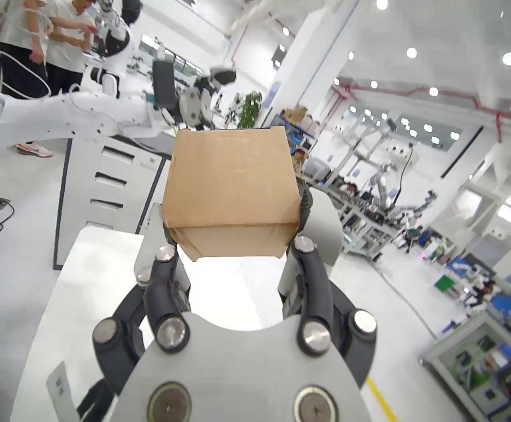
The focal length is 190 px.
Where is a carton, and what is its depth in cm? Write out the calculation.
Location: (228, 180)
Opposite edges: (163, 197), (298, 191)
Apparent size = √((298 − 163)² + (197 − 191)²) = 135 px
Physical size ≈ 7.3 cm
Distance = focal length × physical size ÷ apparent size = 190 × 7.3 ÷ 135 = 10.3 cm
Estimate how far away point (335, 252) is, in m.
0.09
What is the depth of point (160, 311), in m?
0.07
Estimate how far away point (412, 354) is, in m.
2.06
